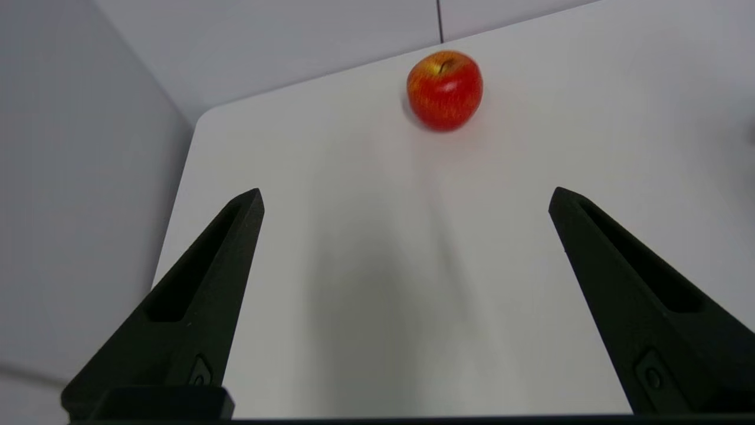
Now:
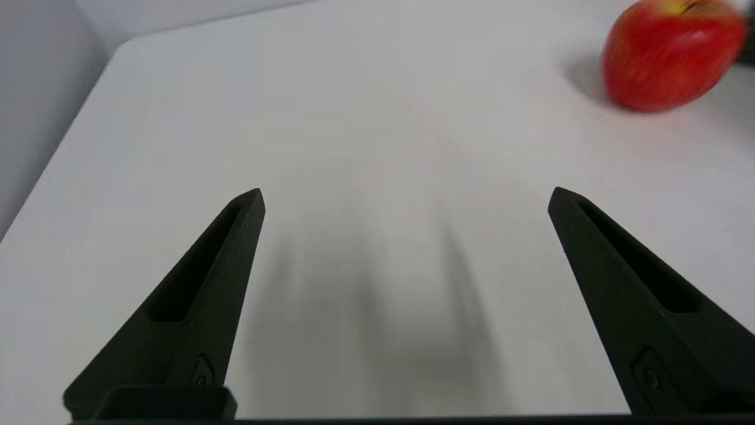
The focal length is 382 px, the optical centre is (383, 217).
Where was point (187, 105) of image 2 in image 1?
[267, 185]
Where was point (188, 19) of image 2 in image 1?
[256, 86]
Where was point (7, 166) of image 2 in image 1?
[134, 254]
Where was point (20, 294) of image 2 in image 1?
hidden
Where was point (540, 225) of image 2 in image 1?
[592, 334]
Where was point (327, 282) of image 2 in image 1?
[406, 382]
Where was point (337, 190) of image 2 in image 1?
[407, 287]
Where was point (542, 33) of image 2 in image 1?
[595, 102]
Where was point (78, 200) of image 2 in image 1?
hidden
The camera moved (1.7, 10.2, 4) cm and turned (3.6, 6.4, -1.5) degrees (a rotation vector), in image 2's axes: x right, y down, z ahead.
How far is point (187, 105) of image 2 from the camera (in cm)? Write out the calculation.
In image 1: (267, 185)
Lens distortion: small
Without the rotation = (267, 185) rotated by (-3.6, -6.4, 1.5) degrees = (220, 205)
Shift in y = 205 - 105 = 100 px
Pixels from centre = 205 - 217 = -12 px
Depth = (focal length * move down - pixels from centre * move ahead) / shift = (382 * 10.2 - (-12) * 4) / 100 = (3896.4 - (-48)) / 100 = 3944.4 / 100 = 39.4 cm
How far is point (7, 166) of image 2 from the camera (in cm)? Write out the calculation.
In image 1: (134, 254)
Lens distortion: small
Without the rotation = (134, 254) rotated by (-3.6, -6.4, 1.5) degrees = (64, 275)
Shift in y = 275 - 166 = 109 px
Pixels from centre = 275 - 217 = 58 px
Depth = (focal length * move down - pixels from centre * move ahead) / shift = (382 * 10.2 - 58 * 4) / 109 = (3896.4 - 232) / 109 = 3664.4 / 109 = 33.6 cm
